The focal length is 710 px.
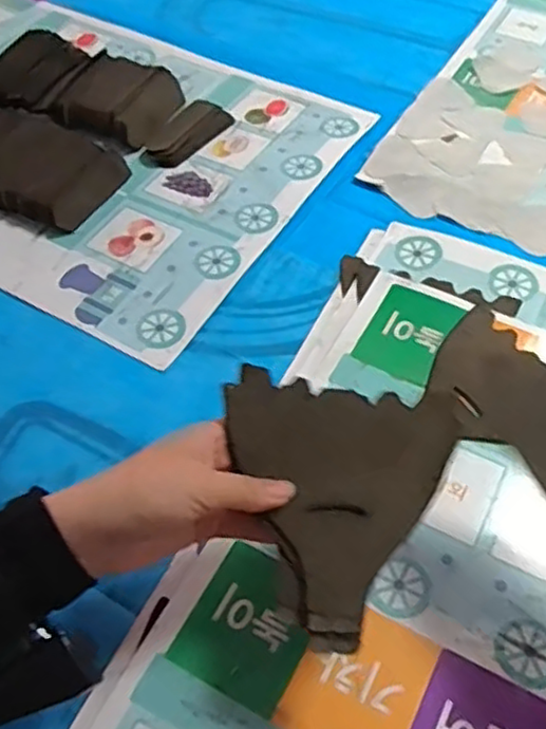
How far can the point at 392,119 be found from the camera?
0.738 m

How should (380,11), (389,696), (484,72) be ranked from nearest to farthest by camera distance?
(389,696) < (484,72) < (380,11)

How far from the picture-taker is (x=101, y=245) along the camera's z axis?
0.634m

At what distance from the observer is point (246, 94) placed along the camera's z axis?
2.527ft

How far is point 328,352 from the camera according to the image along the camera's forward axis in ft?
1.836

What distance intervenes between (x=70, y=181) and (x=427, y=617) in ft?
1.574

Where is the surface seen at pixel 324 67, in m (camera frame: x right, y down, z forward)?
(0.059, -0.338, 0.824)

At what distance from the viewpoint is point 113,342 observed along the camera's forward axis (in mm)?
569

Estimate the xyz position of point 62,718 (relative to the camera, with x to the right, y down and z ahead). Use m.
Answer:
(-0.124, 0.208, 0.414)

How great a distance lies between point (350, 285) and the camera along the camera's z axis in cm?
60.1

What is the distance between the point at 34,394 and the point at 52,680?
0.785ft

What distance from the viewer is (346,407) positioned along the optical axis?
414mm

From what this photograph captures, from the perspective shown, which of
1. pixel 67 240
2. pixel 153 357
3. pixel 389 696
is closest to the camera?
pixel 389 696

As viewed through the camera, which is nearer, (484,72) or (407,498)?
(407,498)

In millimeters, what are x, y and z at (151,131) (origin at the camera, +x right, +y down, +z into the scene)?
(-122, -234, 726)

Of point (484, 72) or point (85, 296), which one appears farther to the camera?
point (484, 72)

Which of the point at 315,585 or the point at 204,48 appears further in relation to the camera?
the point at 204,48

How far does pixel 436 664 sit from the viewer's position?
41.7cm

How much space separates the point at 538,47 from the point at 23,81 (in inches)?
22.24

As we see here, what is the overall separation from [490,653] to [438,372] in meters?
0.206

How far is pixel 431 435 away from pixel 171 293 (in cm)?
28.1

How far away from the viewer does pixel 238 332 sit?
58.1 centimetres

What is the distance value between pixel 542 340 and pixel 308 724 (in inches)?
13.04
